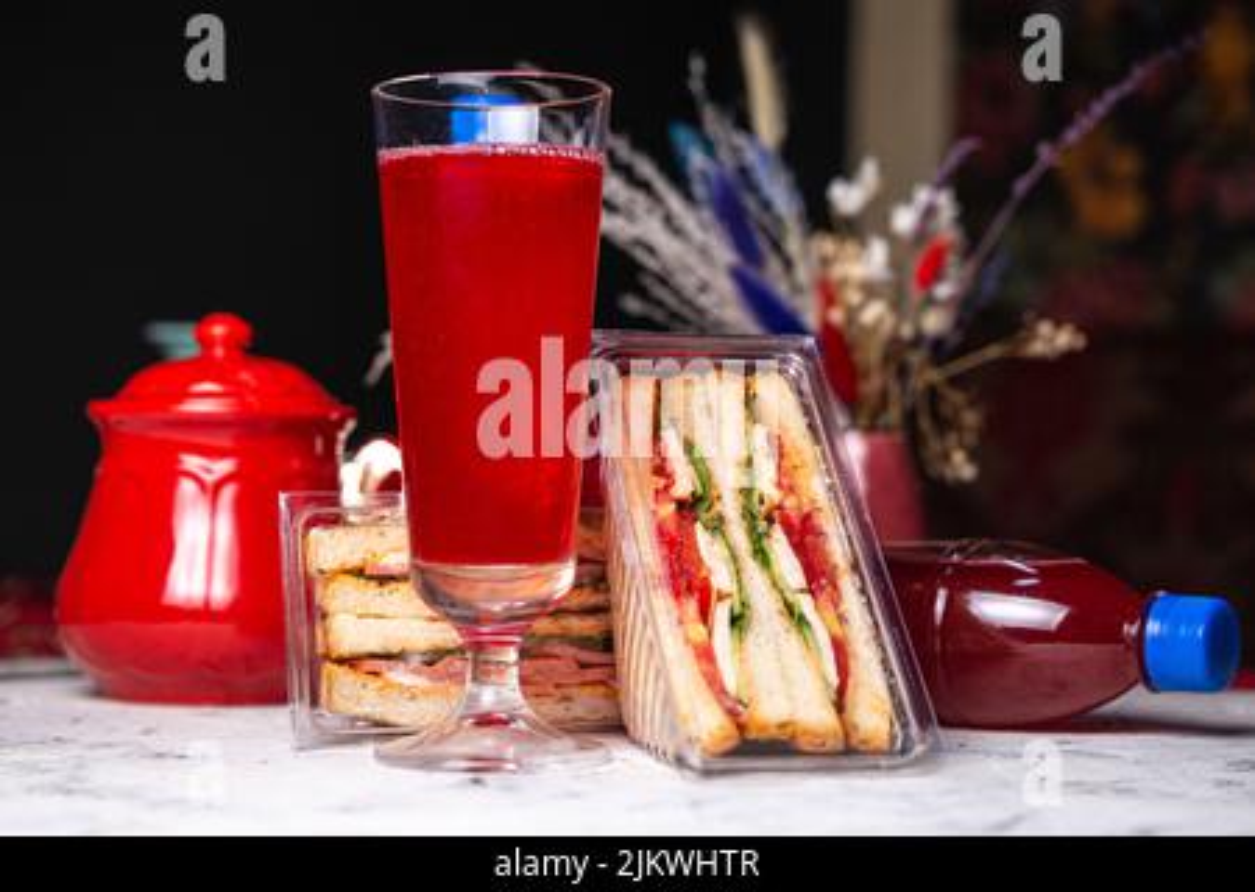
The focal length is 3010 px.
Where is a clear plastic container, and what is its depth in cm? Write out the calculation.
Location: (653, 561)
Edge pixels: (665, 338), (810, 767)
Size in pixels = √((810 - 665)² + (767 - 338)²) = 453 px
Physical size ≈ 13.0 cm
Depth = focal length · physical size / size in pixels = 3010 · 13.0 / 453 = 86.4 cm
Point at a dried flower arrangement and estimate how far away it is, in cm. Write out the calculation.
Location: (832, 268)
Edge pixels: (609, 179), (1083, 347)
Size in pixels = √((1083 - 609)² + (347 - 179)²) = 503 px
Physical size ≈ 21.5 cm
Depth = focal length · physical size / size in pixels = 3010 · 21.5 / 503 = 128.7 cm
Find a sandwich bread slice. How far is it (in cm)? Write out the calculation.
Location: (751, 570)
Edge pixels: (687, 374), (815, 751)
Size in pixels = √((815 - 687)² + (751 - 374)²) = 398 px
Physical size ≈ 11.5 cm
Depth = focal length · physical size / size in pixels = 3010 · 11.5 / 398 = 87.0 cm
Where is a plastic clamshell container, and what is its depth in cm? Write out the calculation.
Location: (653, 578)
Edge pixels: (670, 338), (793, 767)
Size in pixels = √((793 - 670)² + (767 - 338)²) = 446 px
Physical size ≈ 12.8 cm
Depth = focal length · physical size / size in pixels = 3010 · 12.8 / 446 = 86.4 cm
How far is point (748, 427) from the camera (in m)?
0.902
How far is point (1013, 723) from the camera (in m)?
0.919
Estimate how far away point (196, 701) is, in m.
0.979
